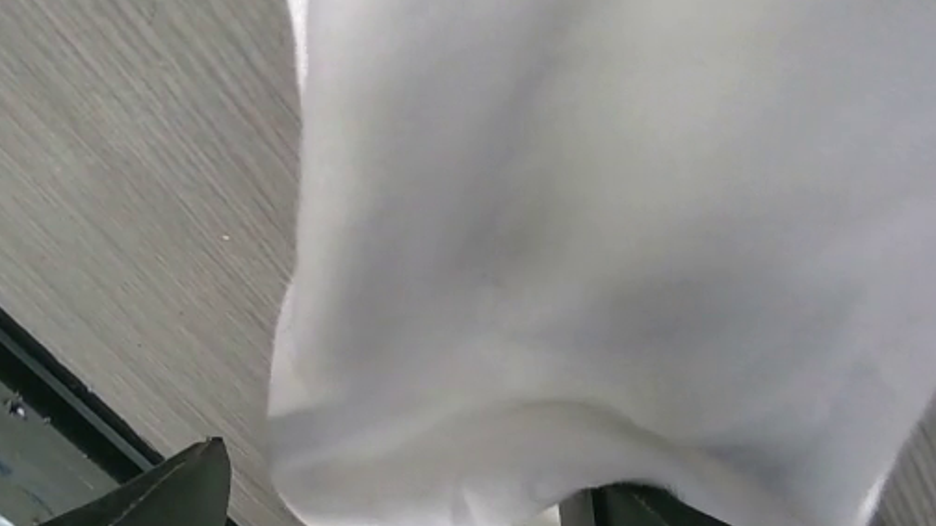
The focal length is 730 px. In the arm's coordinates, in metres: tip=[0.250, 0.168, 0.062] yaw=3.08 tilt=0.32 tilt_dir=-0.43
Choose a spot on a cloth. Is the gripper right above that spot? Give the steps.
Cloth: pixel (650, 188)
Going straight down, the gripper lands at: (409, 424)
Offset right in the picture ≈ 0.038 m
Offset up in the picture ≈ 0.047 m
Picture right, in the arm's axes = (cos(yaw), sin(yaw)) = (cos(3.08), sin(3.08)) = (-0.998, 0.062)
Picture up, in the arm's axes = (-sin(yaw), cos(yaw)) = (-0.062, -0.998)
Move = offset right × picture right + offset up × picture up = 0.038 × (-0.998, 0.062) + 0.047 × (-0.062, -0.998) = (-0.041, -0.045) m
Target = tip + move = (0.250, 0.168) + (-0.041, -0.045) = (0.209, 0.123) m
Distance to move = √((-0.041)² + (-0.045)²) = 0.061 m
Lined up (within 0.02 m)? 0.061 ≥ 0.02, so no
